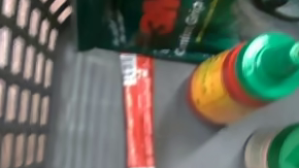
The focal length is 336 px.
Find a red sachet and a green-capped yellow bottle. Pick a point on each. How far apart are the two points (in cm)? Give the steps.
Red sachet: at (139, 126), depth: about 33.0 cm
Green-capped yellow bottle: at (245, 80), depth: about 19.8 cm
Offset across the image: about 7.9 cm
Depth offset = 33.0 - 19.8 = 13.2 cm
Distance = sqrt(offset across the image^2 + depth offset^2) = sqrt(7.9^2 + 13.2^2) = 15.4 cm
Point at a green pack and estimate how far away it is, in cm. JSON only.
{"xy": [143, 2], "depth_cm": 28.0}
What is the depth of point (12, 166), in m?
0.25
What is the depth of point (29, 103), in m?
0.27
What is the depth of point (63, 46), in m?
0.33
